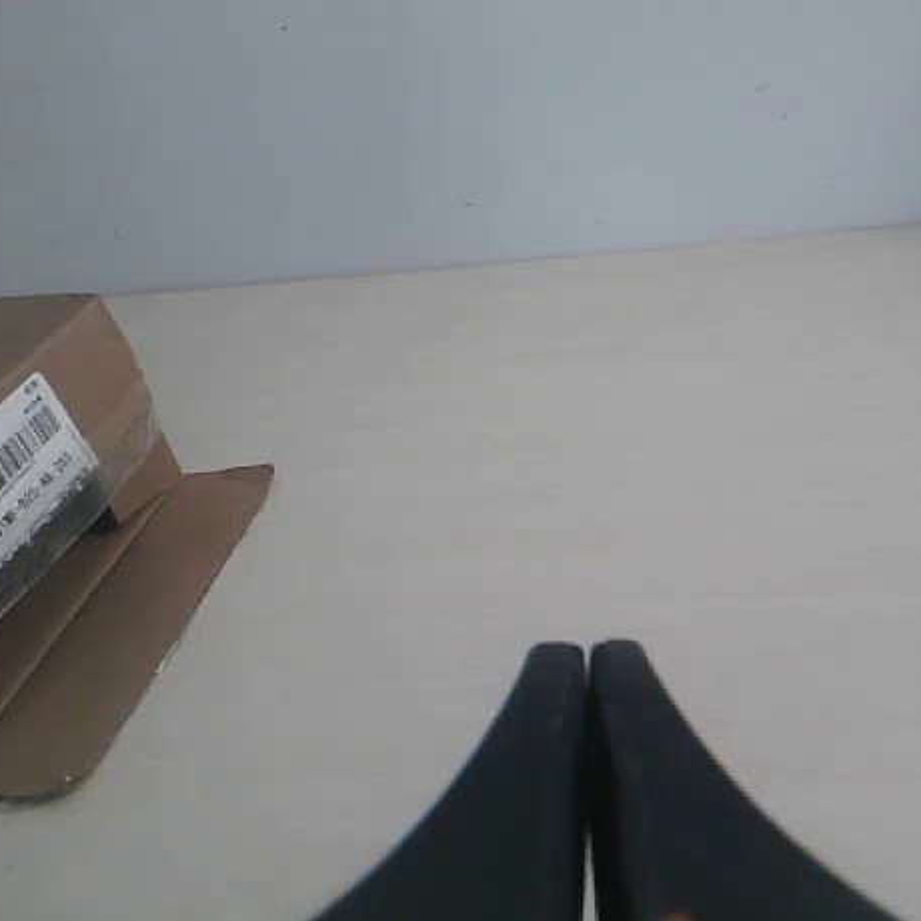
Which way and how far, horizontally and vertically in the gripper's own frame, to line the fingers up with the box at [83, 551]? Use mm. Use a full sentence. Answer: Aligning the claw with the box at [83, 551] in the tool frame takes 221 mm left and 131 mm down.
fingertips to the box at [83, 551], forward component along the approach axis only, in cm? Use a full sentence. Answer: The box at [83, 551] lies ahead of the gripper tips, along the gripper axis, by 30.5 cm.
